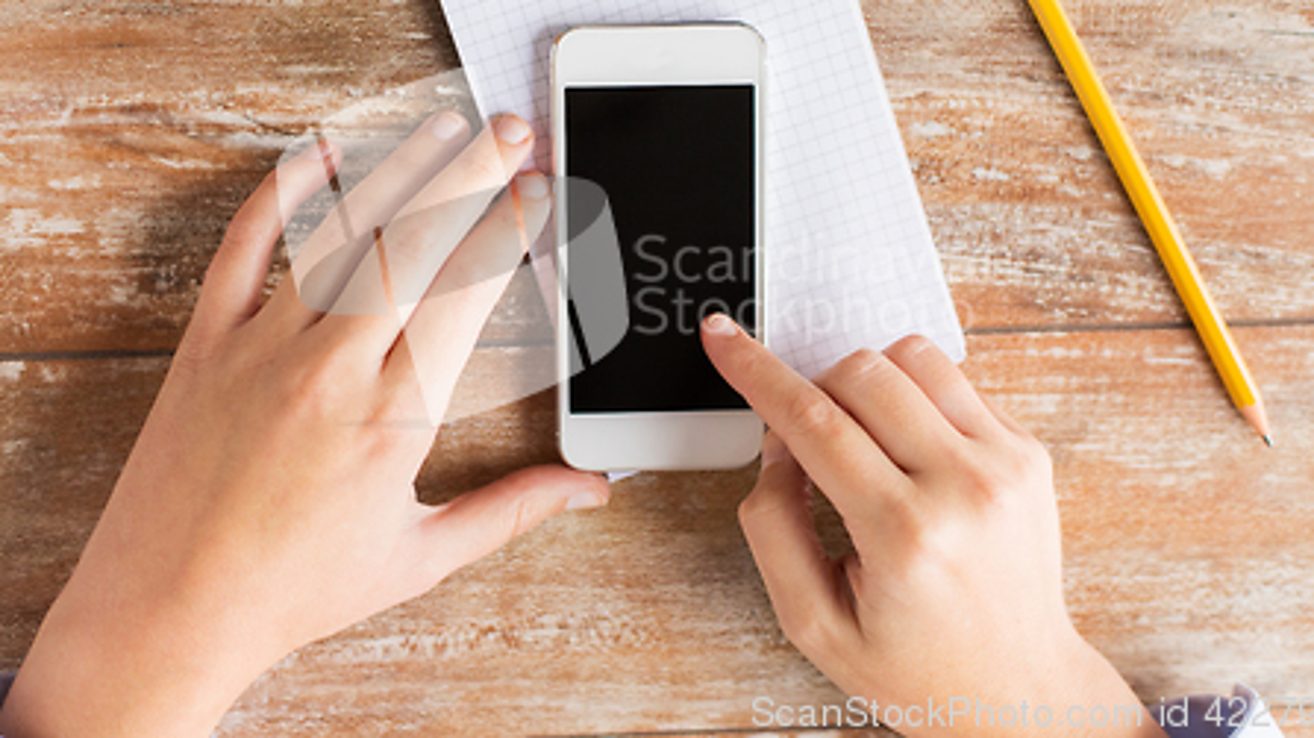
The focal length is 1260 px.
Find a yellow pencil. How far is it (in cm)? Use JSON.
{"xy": [1127, 166], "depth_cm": 35.7}
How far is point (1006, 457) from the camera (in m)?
0.33
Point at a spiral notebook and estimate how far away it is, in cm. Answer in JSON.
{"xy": [812, 80], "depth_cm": 35.4}
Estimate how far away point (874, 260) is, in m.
0.36
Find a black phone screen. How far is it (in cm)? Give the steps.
Position in the image: (665, 236)
Opposite edges: (657, 410), (671, 86)
Size in the image = √((671 − 657)² + (410 − 86)²) = 324 px
Real size ≈ 9.0 cm
Depth = focal length × real size / size in the image = 1260 × 9.0 / 324 = 35.0 cm
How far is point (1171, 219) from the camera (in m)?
0.36
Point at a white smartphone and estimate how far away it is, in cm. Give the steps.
Position in the image: (657, 242)
Opposite edges: (651, 466), (662, 30)
Size in the image = √((662 − 651)² + (466 − 30)²) = 436 px
Real size ≈ 12.1 cm
Depth = focal length × real size / size in the image = 1260 × 12.1 / 436 = 35.0 cm
